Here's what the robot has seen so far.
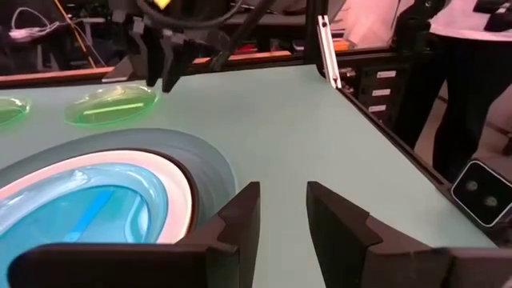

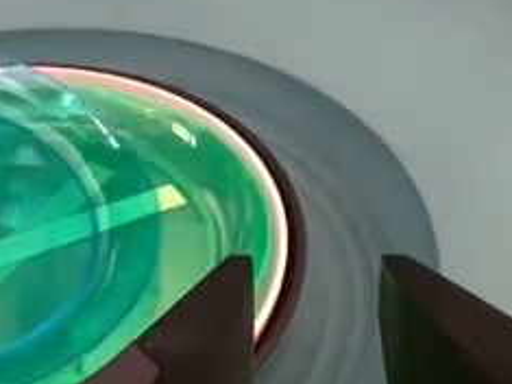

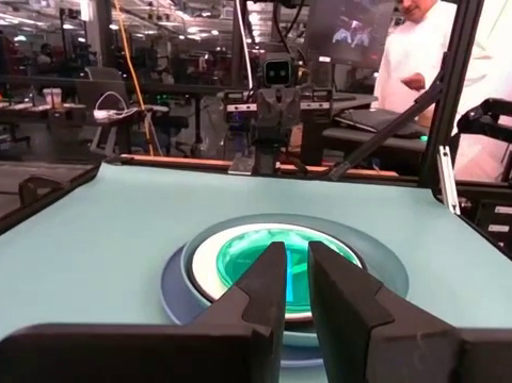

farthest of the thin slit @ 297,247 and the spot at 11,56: The spot at 11,56
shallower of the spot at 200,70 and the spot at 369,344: The spot at 369,344
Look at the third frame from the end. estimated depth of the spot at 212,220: 7.0 cm
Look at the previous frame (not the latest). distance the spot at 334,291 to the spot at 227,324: 15.6 cm
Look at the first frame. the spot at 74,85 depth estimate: 53.7 cm
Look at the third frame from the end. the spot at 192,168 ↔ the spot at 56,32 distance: 198.3 cm
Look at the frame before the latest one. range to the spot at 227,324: 8.1 cm
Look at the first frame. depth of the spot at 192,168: 26.1 cm
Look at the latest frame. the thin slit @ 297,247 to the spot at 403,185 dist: 46.2 cm
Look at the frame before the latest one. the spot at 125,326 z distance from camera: 20.4 cm
